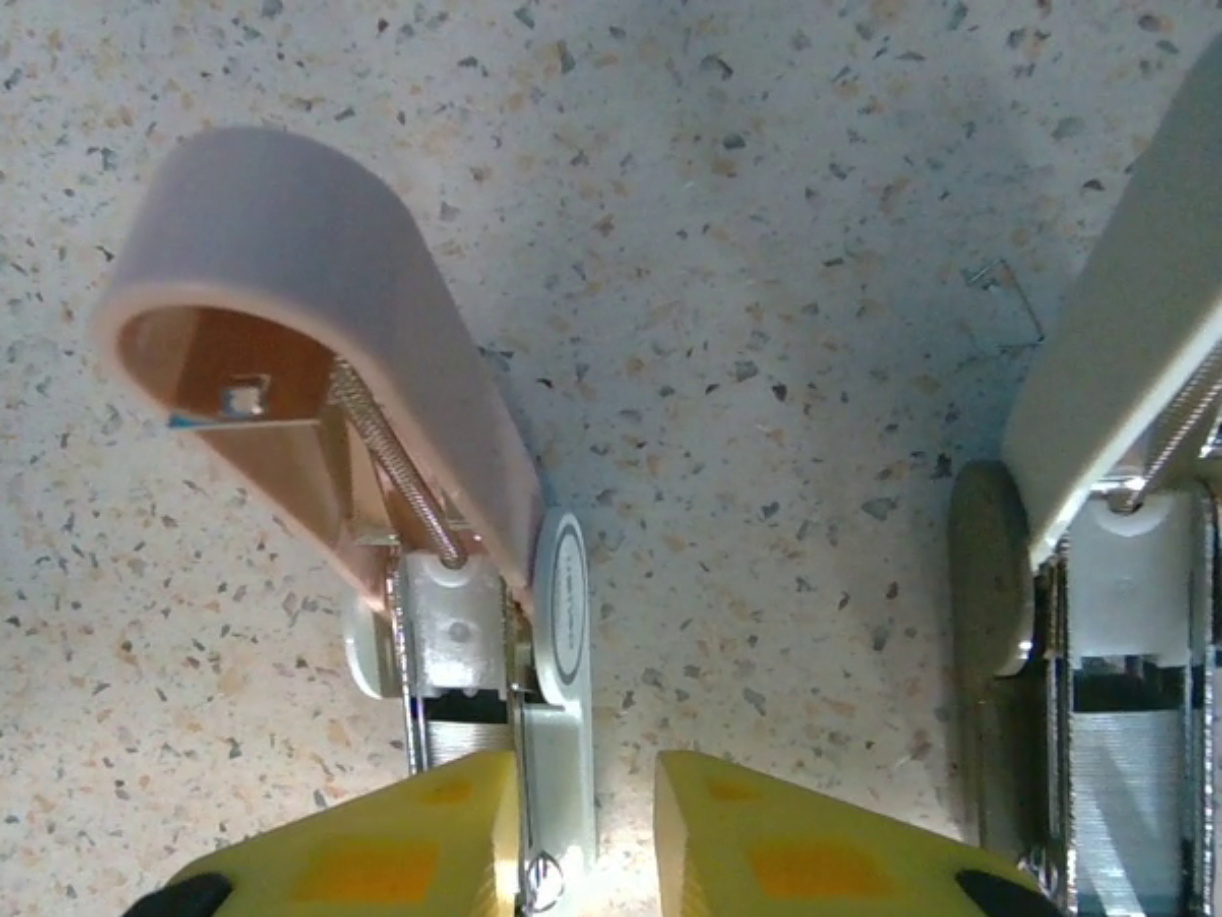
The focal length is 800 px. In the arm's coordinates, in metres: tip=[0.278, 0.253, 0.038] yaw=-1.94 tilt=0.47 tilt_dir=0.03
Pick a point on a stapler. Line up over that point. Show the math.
Stapler: at (562, 613)
Where the gripper would land: (620, 721)
Error right in the image ≈ -0.004 m
Error up in the image ≈ 0.020 m
Image right, in the arm's axes = (cos(yaw), sin(yaw)) = (cos(-1.94), sin(-1.94)) = (-0.361, -0.933)
Image up, in the arm's axes = (-sin(yaw), cos(yaw)) = (0.933, -0.361)
Move = error right * image right + error up * image up = -0.004 * (-0.361, -0.933) + 0.020 * (0.933, -0.361) = (0.020, -0.003) m
Goal = tip + move = (0.278, 0.253) + (0.020, -0.003) = (0.298, 0.250) m
Length of the move = sqrt(0.020^2 + (-0.003)^2) = 0.02022 m
Lined up already (within 0.02 m)? 0.02022 >= 0.02, so no
